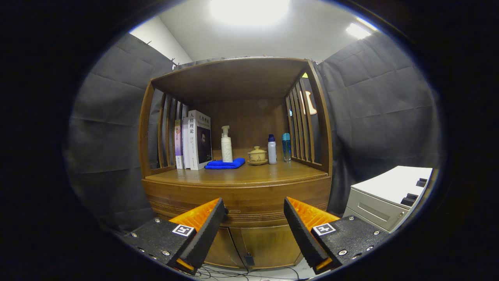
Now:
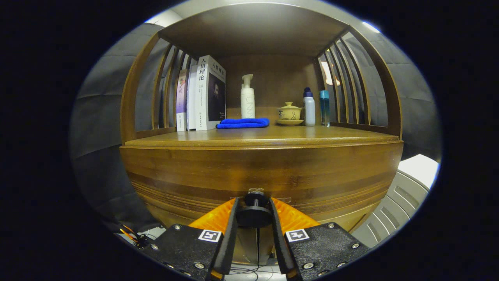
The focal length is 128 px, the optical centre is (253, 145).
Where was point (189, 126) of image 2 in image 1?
[185, 166]
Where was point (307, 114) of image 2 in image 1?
[270, 156]
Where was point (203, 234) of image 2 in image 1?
on the gripper
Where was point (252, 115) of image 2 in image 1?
[230, 158]
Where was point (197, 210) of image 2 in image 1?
hidden
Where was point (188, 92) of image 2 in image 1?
[183, 140]
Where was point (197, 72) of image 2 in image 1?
[188, 125]
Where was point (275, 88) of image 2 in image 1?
[248, 132]
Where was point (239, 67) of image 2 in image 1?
[220, 115]
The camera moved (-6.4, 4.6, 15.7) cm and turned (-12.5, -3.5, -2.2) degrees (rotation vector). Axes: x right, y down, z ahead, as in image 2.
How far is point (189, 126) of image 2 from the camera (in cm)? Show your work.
Same point in image 1: (185, 166)
Lens distortion: too large to triangulate
Estimated depth ≈ 34.5 cm
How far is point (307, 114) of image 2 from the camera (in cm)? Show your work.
Same point in image 1: (270, 156)
Lens distortion: too large to triangulate
Estimated depth ≈ 35.2 cm
